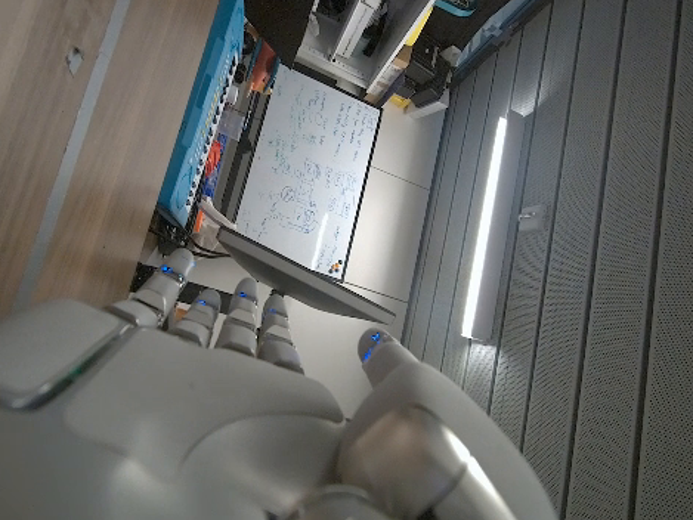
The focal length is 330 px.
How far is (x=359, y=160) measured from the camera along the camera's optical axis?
7.411 feet

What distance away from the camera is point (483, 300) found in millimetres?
1890

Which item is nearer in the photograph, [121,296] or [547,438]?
[121,296]

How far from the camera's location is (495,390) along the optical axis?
174.3 cm

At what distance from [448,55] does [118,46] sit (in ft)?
8.923

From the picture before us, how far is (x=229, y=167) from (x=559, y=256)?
1767 mm

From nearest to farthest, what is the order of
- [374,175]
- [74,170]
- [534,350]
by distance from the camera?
[74,170] → [534,350] → [374,175]

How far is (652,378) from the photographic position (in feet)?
4.058

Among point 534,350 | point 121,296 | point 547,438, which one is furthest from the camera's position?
point 534,350

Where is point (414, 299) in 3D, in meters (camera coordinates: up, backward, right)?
(-0.275, -2.546, 0.486)

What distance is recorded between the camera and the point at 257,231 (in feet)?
6.506

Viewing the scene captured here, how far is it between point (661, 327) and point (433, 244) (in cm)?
135.9

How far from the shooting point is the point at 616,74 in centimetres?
166.5

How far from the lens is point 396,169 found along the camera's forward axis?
2584 mm

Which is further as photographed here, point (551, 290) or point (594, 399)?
point (551, 290)

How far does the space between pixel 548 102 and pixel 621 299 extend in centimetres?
108.7

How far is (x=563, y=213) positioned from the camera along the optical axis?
1702 mm

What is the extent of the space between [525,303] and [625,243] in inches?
17.77

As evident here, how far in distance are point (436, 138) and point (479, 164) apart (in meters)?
0.554

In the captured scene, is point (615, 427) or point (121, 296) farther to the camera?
point (615, 427)

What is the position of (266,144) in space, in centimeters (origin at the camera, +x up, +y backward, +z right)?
(67.0, -201.4, -51.1)

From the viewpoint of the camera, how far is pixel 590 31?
1856 mm

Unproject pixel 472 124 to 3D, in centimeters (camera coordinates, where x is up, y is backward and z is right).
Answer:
(88.5, -251.5, 86.4)
